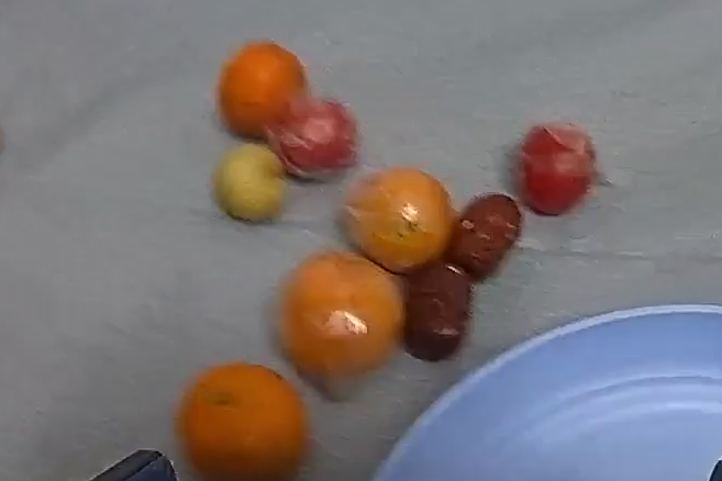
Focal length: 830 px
need width of the orange at [262, 76]
A: 0.04 m B: 0.02 m C: 0.07 m

A: 0.04 m

need width of the red fruit at [555, 166]
Give it in m. Roughly is fine.

0.03 m.

